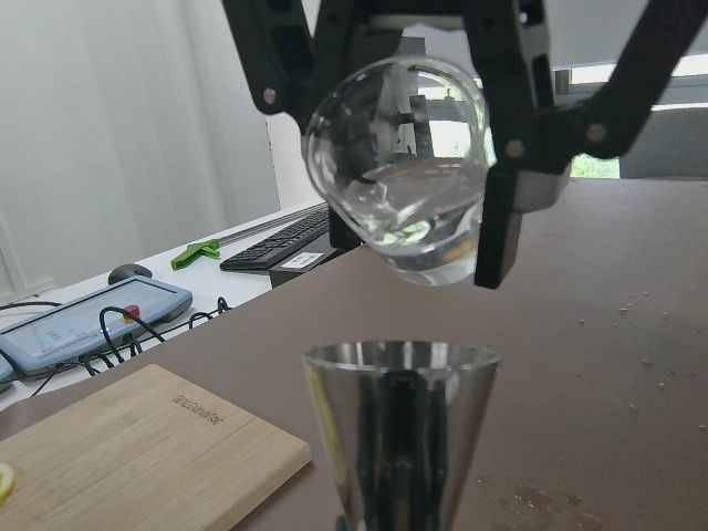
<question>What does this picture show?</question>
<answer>A robot gripper is tilting a clear glass over a metal cup on a brown table, as if to pour.</answer>
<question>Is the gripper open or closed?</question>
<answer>Partly closed, around a glass</answer>
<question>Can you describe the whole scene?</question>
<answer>A black robotic gripper holds a tilted clear glass with liquid in it above a shiny metal cup on a brown table. A wooden board lies to the left, and water droplets are scattered on the table to the right. In the background, a white surface holds a keyboard, a green clamp-like item and a light blue device with a red button and cables.</answer>
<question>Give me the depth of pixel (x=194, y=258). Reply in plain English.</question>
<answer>Its depth is about 126.1 centimetres.</answer>
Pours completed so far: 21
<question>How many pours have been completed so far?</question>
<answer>So far, 21 pours have been completed.</answer>
